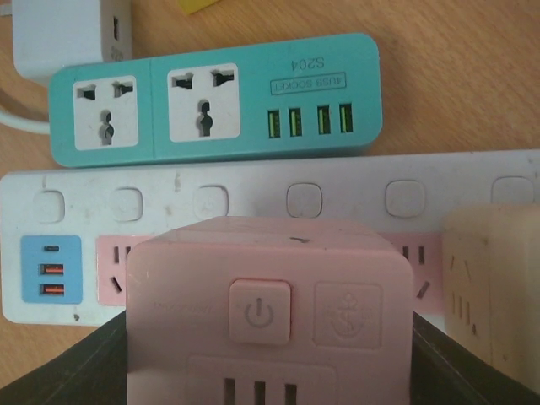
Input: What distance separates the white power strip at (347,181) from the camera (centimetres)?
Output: 14.2 cm
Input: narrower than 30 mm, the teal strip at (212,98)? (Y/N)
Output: N
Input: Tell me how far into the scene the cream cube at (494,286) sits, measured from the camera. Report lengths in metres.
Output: 0.090 m
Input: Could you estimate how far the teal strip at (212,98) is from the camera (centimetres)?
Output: 15.0 cm
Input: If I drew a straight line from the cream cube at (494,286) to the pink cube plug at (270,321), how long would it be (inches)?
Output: 2.6 in
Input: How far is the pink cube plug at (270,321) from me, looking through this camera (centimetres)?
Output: 6.4 cm
